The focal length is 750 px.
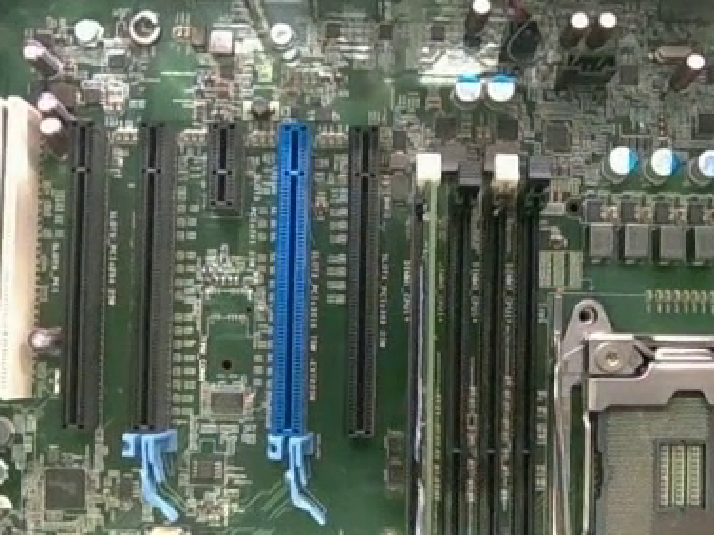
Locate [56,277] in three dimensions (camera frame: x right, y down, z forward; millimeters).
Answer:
(-90, 3, 229)

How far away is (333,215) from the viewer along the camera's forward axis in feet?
0.75

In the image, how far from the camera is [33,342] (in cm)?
21.4

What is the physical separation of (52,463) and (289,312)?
85mm

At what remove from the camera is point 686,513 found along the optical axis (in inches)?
8.26

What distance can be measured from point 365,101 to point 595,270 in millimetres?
86

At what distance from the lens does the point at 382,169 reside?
0.751 feet

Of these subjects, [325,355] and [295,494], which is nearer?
[295,494]

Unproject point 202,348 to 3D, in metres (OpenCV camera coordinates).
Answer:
(-0.046, 0.024, 0.225)

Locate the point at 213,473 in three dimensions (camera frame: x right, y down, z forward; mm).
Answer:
(-42, 61, 218)

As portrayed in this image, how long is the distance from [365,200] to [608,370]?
8.7 cm

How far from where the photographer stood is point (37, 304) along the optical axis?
0.23 m

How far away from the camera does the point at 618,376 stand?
215 mm

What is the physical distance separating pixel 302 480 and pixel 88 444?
0.07 metres

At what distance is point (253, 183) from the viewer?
0.23 meters

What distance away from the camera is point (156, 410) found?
0.22 meters

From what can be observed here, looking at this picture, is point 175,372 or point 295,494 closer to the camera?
point 295,494

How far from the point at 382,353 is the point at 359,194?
0.155ft

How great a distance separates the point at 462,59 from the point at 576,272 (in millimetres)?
73

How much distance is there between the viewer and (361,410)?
0.22 metres
